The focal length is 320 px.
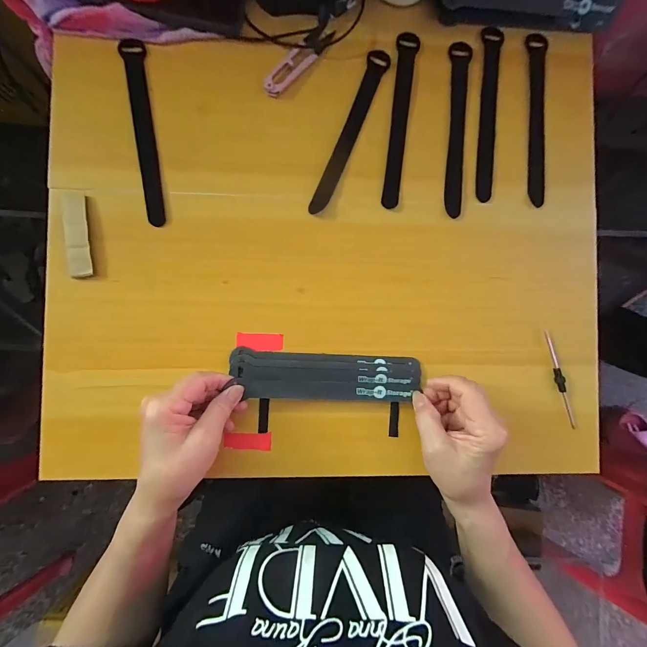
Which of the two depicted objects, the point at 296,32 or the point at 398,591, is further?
the point at 296,32

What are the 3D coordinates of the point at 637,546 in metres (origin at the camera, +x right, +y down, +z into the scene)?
(0.592, 0.420, 0.610)

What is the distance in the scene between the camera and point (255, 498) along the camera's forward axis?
46.4 cm

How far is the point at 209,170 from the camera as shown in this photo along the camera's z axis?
1.138ft

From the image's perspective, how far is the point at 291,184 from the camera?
0.35m

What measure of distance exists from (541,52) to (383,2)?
0.617ft

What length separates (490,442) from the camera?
27.0cm

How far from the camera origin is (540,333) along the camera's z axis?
1.176ft

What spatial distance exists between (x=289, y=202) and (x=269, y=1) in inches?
8.41

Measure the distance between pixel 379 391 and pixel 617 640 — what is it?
139.1 centimetres

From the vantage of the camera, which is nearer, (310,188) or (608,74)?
(310,188)

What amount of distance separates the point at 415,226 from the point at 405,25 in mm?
226

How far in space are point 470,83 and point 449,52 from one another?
0.04 m

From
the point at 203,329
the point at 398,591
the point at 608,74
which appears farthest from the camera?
the point at 608,74

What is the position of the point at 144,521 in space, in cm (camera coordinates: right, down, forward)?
(-14.6, 16.2, 26.5)

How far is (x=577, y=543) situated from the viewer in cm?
93.9

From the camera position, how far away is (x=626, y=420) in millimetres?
964

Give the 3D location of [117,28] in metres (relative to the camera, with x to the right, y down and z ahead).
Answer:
(-0.209, -0.300, 0.329)

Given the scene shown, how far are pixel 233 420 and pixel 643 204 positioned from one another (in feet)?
3.39

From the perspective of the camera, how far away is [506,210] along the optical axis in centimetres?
36.1

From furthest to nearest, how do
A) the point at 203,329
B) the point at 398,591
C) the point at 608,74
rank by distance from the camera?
the point at 608,74, the point at 203,329, the point at 398,591

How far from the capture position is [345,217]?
13.63 inches

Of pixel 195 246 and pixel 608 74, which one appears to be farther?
pixel 608 74
